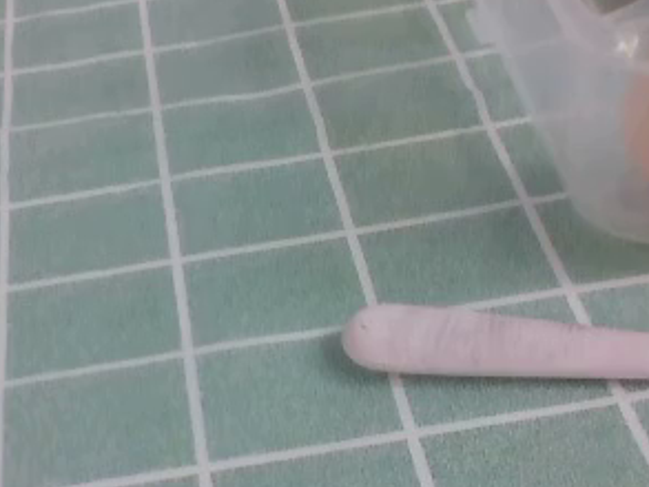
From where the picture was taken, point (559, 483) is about 29 cm away.
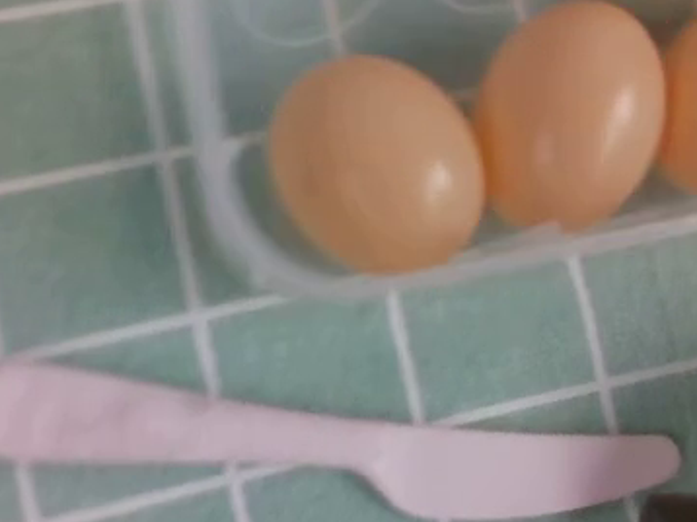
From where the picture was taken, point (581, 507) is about 30 cm away.
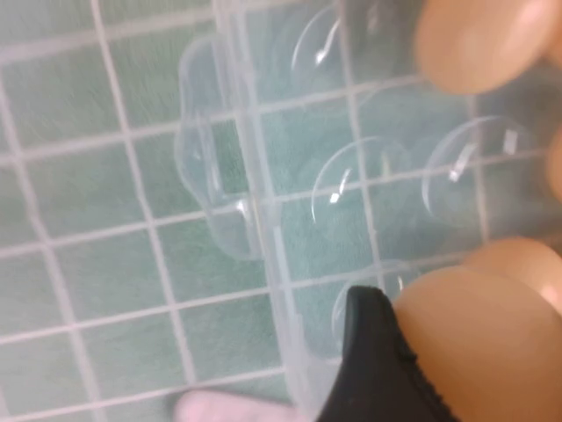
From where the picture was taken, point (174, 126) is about 24 cm away.
